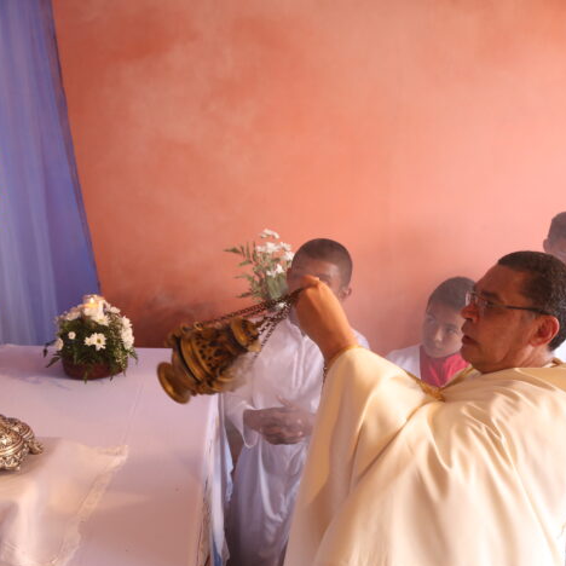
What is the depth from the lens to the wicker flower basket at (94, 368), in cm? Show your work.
Edges: (61, 366), (119, 373)
Actual span parallel to the image plane: about 27.1 cm
Apparent span = sqrt((119 - 61)^2 + (373 - 366)^2) = 58 px
Focal length: about 690 px
Distance = focal length * actual span / apparent span = 690 * 27.1 / 58 = 322.4 cm
